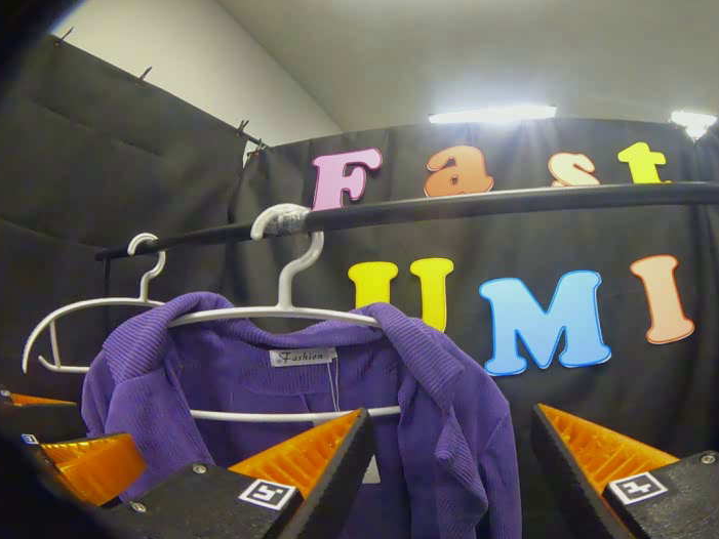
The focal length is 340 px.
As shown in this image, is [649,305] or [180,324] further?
[649,305]

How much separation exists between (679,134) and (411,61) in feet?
7.202

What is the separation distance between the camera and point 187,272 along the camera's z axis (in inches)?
40.59

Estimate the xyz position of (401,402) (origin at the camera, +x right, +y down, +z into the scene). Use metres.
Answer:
(0.028, 0.122, 0.245)

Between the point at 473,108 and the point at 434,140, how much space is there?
6.776ft

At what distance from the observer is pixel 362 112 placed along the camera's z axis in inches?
119.90

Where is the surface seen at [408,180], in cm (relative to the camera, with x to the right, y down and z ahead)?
(15.9, -34.5, 108.1)

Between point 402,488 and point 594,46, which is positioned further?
point 594,46

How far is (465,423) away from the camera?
0.817 ft

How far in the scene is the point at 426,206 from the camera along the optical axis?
216 millimetres

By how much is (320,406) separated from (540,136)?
3.973 ft

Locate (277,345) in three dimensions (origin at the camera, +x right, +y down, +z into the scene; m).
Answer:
(-0.068, 0.067, 0.251)

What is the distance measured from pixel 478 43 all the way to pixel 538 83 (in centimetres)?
70.2

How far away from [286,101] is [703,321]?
128.35 inches

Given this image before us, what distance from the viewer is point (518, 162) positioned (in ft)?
3.187

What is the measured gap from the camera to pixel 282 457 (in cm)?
10.2

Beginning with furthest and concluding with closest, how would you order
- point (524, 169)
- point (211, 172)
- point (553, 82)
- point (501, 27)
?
point (553, 82) > point (501, 27) > point (211, 172) > point (524, 169)

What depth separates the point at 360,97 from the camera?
2814 millimetres

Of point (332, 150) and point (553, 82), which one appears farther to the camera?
point (553, 82)

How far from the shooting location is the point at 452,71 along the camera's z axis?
2.213 meters

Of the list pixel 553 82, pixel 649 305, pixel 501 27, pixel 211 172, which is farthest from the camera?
pixel 553 82

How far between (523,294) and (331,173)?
0.832 metres

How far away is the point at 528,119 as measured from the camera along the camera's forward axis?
103.2cm
